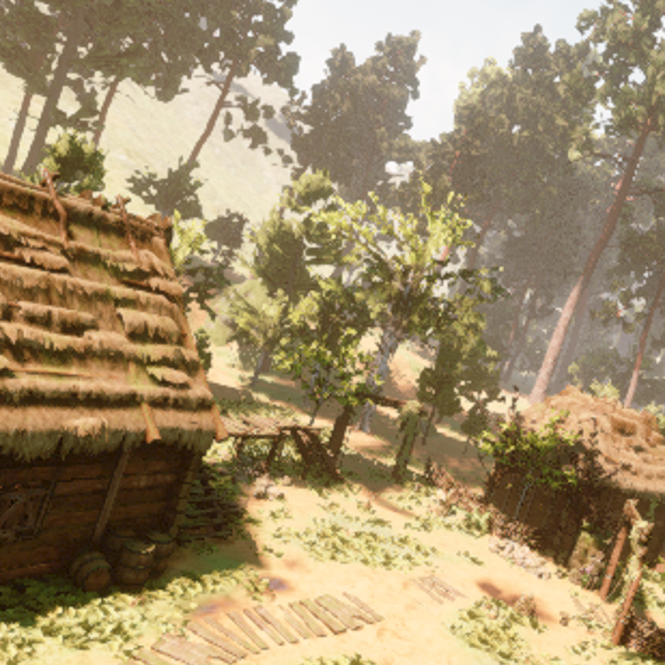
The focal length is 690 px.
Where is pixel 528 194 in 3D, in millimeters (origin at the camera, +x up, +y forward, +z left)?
(14977, 71678, -21453)

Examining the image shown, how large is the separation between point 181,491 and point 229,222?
40139mm

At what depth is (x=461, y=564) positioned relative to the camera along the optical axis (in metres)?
22.9

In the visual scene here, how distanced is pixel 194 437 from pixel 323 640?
566cm

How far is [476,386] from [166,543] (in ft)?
116

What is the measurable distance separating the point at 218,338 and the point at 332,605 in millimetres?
34183

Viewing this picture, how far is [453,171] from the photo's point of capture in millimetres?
67929

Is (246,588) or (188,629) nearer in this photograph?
(188,629)

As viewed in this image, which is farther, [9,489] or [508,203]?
[508,203]

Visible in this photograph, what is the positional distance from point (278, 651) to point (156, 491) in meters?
4.93

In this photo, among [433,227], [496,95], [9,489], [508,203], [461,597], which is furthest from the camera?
[496,95]

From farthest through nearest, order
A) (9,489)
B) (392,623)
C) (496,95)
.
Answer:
(496,95)
(392,623)
(9,489)

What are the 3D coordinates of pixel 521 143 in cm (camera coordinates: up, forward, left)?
(1969, 6861, -1985)

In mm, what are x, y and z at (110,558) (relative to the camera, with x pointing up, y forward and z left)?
(-5077, 16973, 4747)

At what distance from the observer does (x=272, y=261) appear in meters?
48.2

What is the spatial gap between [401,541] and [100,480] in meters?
10.7

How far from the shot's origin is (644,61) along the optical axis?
59681 mm

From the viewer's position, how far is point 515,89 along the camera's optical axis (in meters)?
72.3

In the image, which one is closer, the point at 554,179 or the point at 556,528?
the point at 556,528

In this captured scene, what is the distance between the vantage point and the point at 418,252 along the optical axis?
38519 millimetres

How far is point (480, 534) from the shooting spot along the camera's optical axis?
26777mm

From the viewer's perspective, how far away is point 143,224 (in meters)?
19.7

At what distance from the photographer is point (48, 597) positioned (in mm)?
15481
